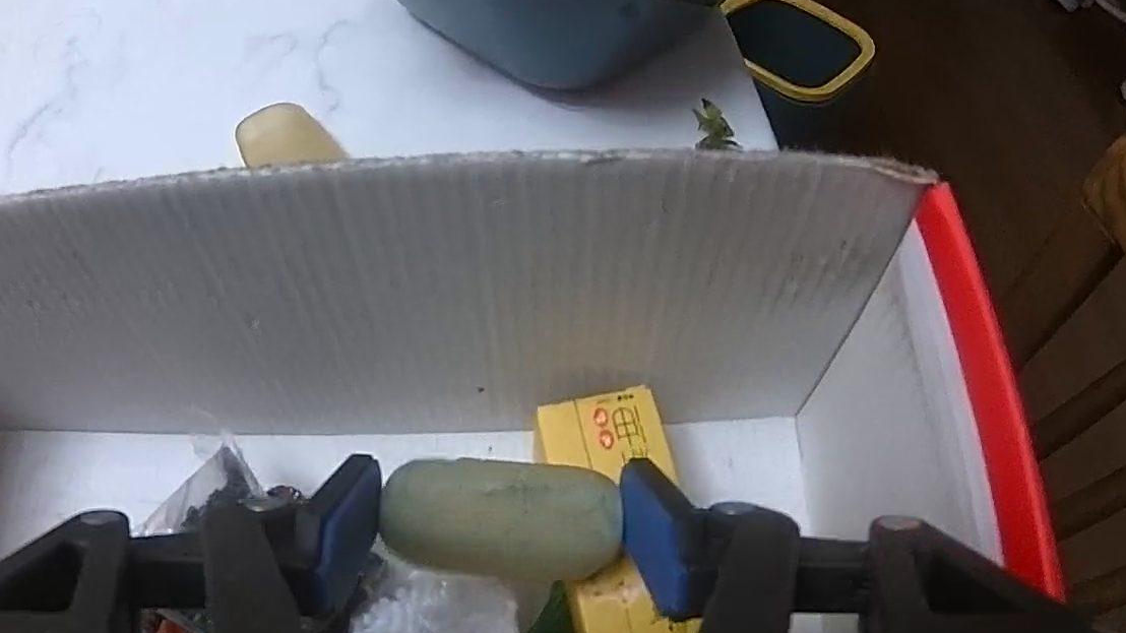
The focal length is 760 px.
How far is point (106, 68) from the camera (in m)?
0.336
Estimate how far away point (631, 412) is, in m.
0.188
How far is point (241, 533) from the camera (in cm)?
8.8
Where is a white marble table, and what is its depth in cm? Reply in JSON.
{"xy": [11, 62], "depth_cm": 35.2}
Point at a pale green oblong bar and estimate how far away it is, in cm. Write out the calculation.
Location: (501, 514)
Edges: (497, 578), (505, 461)
Apparent size = sqrt((505 - 497)^2 + (578 - 461)^2) = 117 px
Real size: about 2.3 cm
Depth = focal length * real size / apparent size = 760 * 2.3 / 117 = 14.9 cm
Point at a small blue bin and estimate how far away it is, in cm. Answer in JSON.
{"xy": [806, 52], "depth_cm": 107.5}
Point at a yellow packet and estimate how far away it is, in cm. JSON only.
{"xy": [596, 428], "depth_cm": 18.6}
